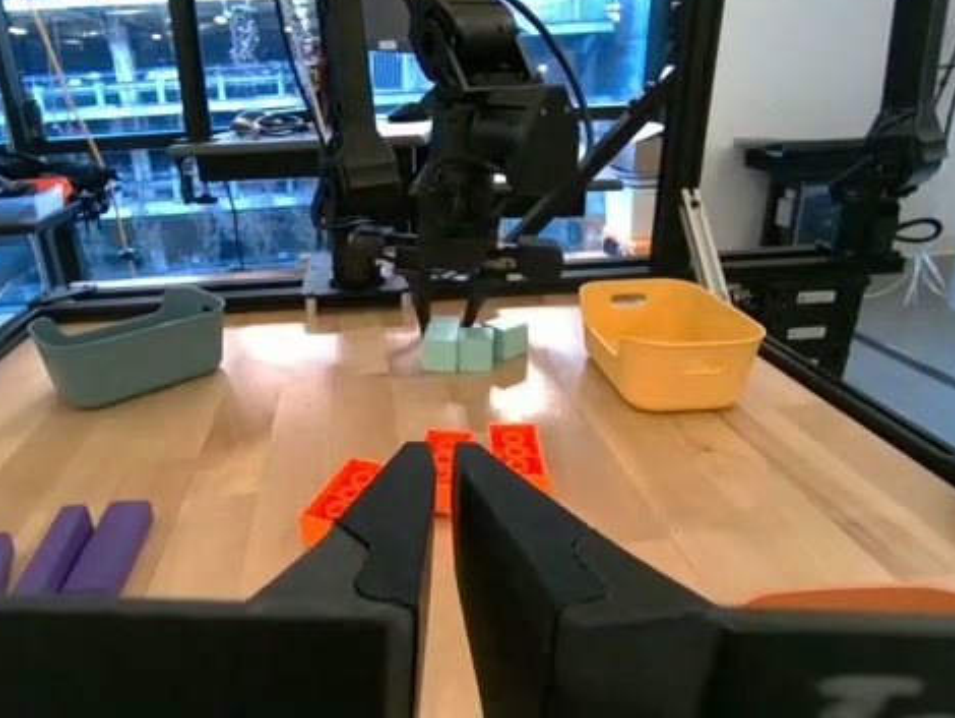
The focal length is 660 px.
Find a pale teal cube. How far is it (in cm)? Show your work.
Location: (441, 334)
Edges: (438, 371), (442, 319)
Span in pixels = √((442 - 438)² + (371 - 319)²) = 52 px
Physical span ≈ 4.8 cm
Distance = focal length × physical span / span in pixels = 660 × 4.8 / 52 = 60.9 cm
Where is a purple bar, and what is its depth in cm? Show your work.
Location: (102, 568)
Edges: (90, 540), (136, 563)
Span in pixels = √((136 - 90)² + (563 - 540)²) = 51 px
Physical span ≈ 2.8 cm
Distance = focal length × physical span / span in pixels = 660 × 2.8 / 51 = 36.2 cm
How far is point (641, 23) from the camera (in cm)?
328.4
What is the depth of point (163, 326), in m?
0.549
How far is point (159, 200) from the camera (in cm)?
338.0
